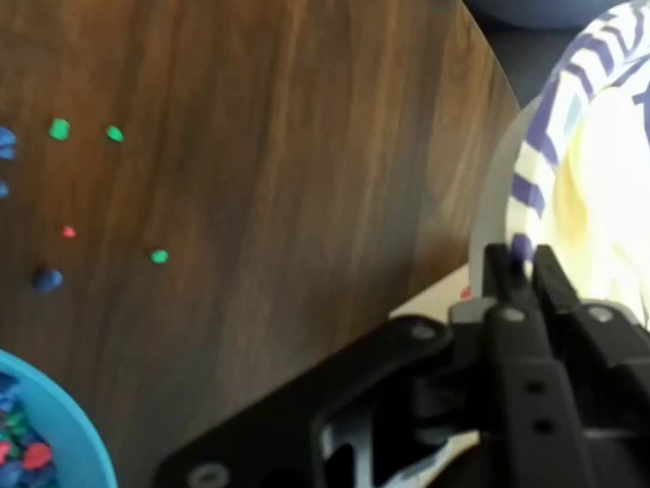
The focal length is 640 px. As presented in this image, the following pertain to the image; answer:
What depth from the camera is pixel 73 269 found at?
289 mm

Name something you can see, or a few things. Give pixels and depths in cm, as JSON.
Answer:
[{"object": "blue bowl", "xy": [88, 462], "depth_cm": 26.9}]

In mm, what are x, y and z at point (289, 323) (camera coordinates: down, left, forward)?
(45, 19, 371)

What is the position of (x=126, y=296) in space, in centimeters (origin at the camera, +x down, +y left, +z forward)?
(2.3, 8.9, 30.6)

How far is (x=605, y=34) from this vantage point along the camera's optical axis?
16.7 cm

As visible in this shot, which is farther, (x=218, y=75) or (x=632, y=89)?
(x=218, y=75)

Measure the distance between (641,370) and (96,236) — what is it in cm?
24.7

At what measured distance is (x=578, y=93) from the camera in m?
0.159

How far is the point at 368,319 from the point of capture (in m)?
0.414

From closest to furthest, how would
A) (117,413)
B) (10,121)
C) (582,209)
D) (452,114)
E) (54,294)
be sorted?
(582,209), (10,121), (54,294), (117,413), (452,114)

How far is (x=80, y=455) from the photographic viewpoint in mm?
270

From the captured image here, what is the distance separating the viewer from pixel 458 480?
0.087m

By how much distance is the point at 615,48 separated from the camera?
166 mm

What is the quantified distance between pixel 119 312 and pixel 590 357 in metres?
0.238

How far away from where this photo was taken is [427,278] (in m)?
0.449

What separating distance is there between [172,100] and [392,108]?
15.1 centimetres

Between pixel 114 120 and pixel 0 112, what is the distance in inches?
1.74

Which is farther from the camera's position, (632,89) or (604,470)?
(632,89)
